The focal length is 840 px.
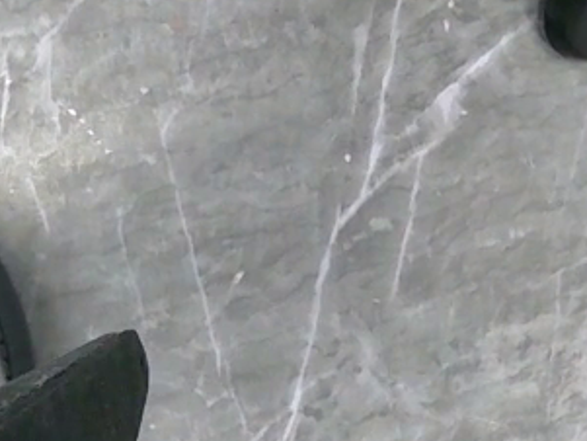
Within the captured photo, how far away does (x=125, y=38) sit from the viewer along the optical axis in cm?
31.5

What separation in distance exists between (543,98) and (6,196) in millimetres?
212

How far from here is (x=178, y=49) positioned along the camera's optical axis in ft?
1.047

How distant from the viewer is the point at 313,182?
0.330 meters

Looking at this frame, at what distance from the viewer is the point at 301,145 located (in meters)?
0.329

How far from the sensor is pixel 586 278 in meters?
0.354

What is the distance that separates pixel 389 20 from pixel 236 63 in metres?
0.062

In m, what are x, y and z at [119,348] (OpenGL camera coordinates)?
(-0.028, -0.021, -0.143)

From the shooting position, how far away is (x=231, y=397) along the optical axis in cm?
32.8

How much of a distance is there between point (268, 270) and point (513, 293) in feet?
0.345

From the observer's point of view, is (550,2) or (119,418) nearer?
(119,418)

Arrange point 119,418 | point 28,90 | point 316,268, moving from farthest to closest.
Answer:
point 316,268
point 28,90
point 119,418

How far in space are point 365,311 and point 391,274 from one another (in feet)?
0.059

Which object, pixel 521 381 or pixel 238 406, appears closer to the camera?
pixel 238 406

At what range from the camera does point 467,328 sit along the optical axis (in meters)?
0.345

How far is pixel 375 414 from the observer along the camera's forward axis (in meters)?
0.339

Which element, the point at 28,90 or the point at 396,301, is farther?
the point at 396,301

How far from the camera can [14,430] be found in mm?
106

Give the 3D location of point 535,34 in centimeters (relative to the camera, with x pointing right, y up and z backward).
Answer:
(10.1, 7.8, -34.5)

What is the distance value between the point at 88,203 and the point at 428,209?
13.0 cm

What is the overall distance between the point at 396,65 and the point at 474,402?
14.3cm

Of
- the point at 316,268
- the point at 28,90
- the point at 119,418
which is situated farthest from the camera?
the point at 316,268

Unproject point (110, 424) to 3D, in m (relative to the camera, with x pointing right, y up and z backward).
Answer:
(-0.029, -0.032, -0.137)
